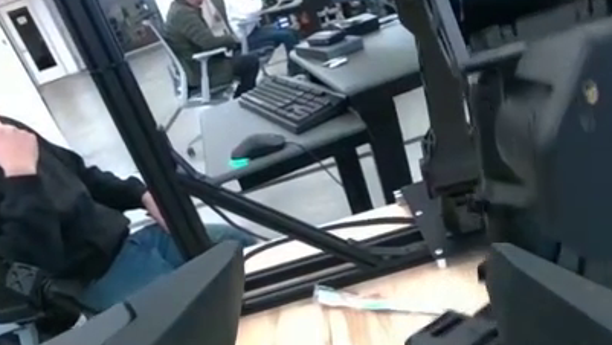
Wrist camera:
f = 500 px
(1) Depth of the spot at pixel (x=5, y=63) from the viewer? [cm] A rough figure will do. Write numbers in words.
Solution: three hundred ninety-three centimetres
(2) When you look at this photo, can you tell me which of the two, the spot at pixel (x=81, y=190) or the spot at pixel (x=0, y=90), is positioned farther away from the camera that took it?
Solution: the spot at pixel (x=0, y=90)
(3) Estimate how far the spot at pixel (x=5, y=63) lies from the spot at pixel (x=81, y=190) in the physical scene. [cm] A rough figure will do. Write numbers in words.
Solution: three hundred twenty centimetres
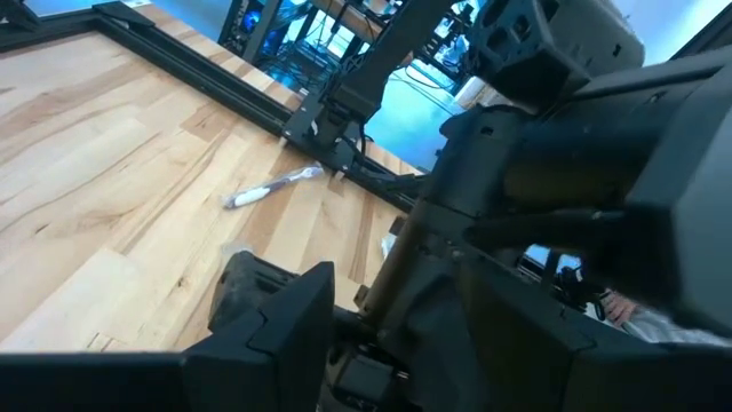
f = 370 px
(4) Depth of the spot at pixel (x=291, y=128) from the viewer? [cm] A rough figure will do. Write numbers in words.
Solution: sixty centimetres
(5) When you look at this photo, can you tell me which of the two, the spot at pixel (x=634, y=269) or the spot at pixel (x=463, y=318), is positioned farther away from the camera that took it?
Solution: the spot at pixel (x=463, y=318)
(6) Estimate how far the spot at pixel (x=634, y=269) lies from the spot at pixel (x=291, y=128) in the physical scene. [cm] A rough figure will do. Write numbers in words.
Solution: fifty-six centimetres
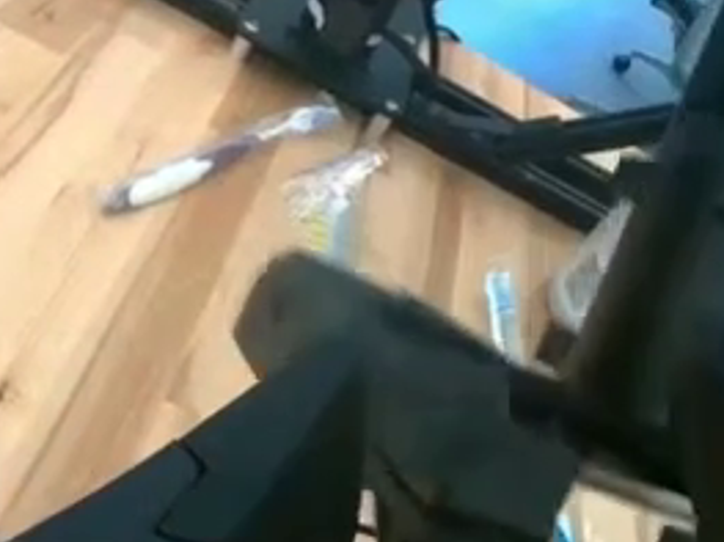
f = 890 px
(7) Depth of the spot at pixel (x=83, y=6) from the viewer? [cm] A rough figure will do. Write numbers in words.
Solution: fifty-six centimetres
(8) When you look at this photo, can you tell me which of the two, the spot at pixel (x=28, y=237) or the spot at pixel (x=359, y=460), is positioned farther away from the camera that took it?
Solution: the spot at pixel (x=28, y=237)
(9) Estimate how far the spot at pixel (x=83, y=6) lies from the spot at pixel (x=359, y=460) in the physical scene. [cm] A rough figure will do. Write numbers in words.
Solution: fifty-two centimetres
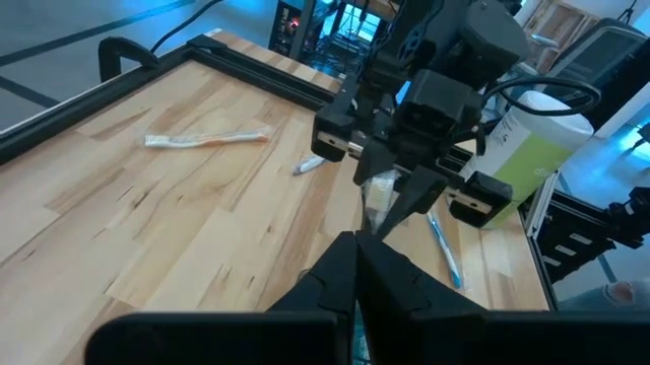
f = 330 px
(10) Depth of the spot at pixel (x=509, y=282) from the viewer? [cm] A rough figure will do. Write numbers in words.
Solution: fifty centimetres
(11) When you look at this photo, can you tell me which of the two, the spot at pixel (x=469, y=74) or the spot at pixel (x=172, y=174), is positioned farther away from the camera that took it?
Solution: the spot at pixel (x=172, y=174)
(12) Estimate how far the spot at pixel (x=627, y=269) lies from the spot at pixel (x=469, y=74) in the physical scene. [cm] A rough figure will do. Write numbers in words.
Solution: two hundred ninety-six centimetres
